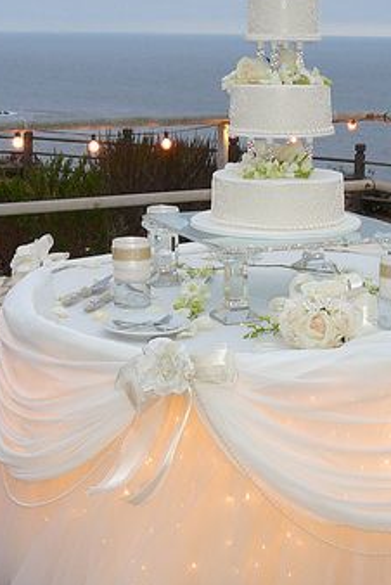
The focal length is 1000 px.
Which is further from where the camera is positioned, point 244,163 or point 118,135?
point 118,135

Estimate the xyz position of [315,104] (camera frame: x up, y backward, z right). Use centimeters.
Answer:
(63, -334, 40)

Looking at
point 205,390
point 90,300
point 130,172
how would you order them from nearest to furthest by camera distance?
point 205,390 < point 90,300 < point 130,172

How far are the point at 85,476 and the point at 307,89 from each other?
1.47 metres

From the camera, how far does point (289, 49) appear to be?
3.42 metres

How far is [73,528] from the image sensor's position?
2.81 meters

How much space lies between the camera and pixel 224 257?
326cm

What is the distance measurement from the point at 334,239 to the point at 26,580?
55.4 inches

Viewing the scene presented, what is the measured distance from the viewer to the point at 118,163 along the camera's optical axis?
688cm

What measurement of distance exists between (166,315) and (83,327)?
0.25m

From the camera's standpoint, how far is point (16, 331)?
3077 mm

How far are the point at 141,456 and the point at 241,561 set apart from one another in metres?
0.39

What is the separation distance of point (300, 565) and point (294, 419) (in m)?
0.41

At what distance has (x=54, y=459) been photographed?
2.83 metres

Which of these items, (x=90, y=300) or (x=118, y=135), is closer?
(x=90, y=300)

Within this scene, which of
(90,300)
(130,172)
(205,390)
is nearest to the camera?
(205,390)

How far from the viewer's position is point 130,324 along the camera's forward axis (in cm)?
292

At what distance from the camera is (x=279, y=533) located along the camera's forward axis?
8.69 ft

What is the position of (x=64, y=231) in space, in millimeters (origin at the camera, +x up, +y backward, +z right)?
(403, -6641, -855)

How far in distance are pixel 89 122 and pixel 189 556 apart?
370 centimetres

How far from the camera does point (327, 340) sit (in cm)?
264

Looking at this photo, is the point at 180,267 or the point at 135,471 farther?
the point at 180,267

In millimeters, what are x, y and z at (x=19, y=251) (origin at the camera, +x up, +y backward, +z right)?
(146, -3645, -629)
